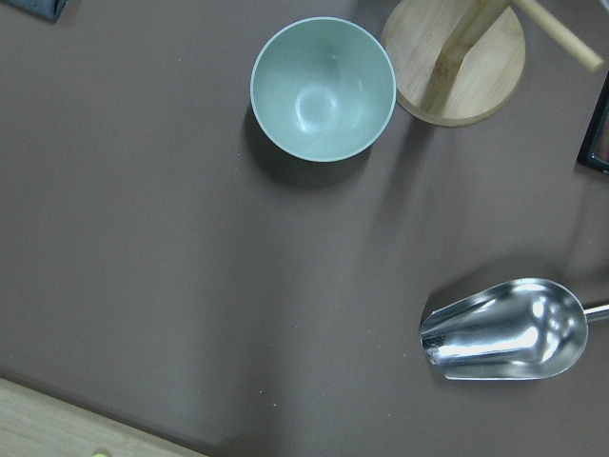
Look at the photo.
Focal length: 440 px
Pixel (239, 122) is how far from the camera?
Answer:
18.1 inches.
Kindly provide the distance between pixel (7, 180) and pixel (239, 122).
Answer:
9.9 inches.
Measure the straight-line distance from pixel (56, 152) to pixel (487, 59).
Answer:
18.0 inches.
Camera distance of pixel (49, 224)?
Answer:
18.1 inches.
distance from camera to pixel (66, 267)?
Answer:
18.0 inches.
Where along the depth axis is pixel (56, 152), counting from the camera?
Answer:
18.1 inches.
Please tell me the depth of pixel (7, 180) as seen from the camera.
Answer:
18.1 inches.
